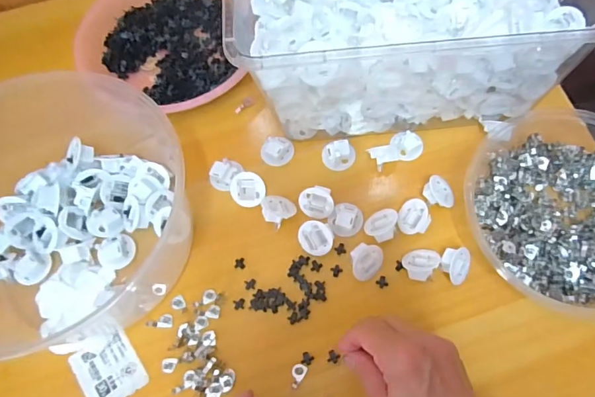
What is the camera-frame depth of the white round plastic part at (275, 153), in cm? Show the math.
Edge pixels: (260, 151), (294, 151)
Physical size parallel to the image plane ~ 3.4 cm
Size in the image = 294 - 260 = 34 px
Focal length ~ 440 px
Distance = focal length * physical size / size in the image = 440 * 3.4 / 34 = 44.0 cm
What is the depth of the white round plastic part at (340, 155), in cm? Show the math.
Edge pixels: (321, 156), (355, 156)
Physical size parallel to the image plane ~ 3.4 cm
Size in the image = 355 - 321 = 34 px
Distance = focal length * physical size / size in the image = 440 * 3.4 / 34 = 44.0 cm
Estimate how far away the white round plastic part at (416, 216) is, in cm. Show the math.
Edge pixels: (413, 198), (413, 235)
Physical size parallel to the image plane ~ 3.4 cm
Size in the image = 235 - 198 = 37 px
Distance = focal length * physical size / size in the image = 440 * 3.4 / 37 = 40.4 cm
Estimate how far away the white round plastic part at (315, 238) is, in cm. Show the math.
Edge pixels: (315, 220), (315, 257)
Physical size parallel to the image plane ~ 3.4 cm
Size in the image = 257 - 220 = 37 px
Distance = focal length * physical size / size in the image = 440 * 3.4 / 37 = 40.4 cm
